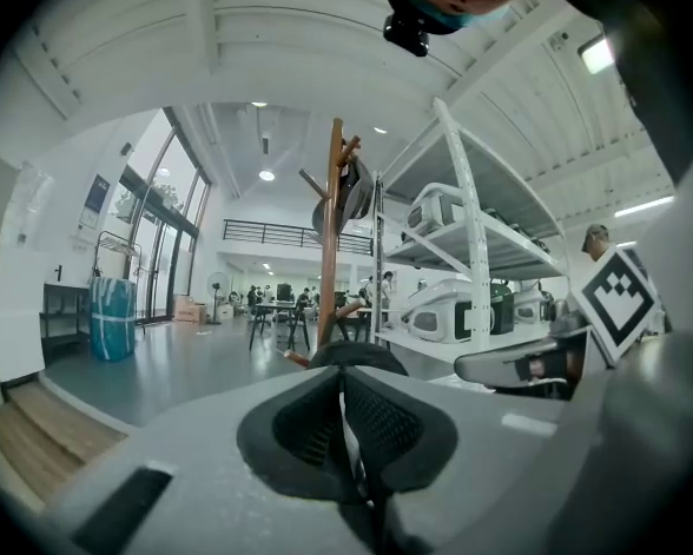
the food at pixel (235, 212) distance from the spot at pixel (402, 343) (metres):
food not found
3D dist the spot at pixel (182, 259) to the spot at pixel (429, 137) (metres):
5.8
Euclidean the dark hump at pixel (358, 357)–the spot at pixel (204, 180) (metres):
6.7
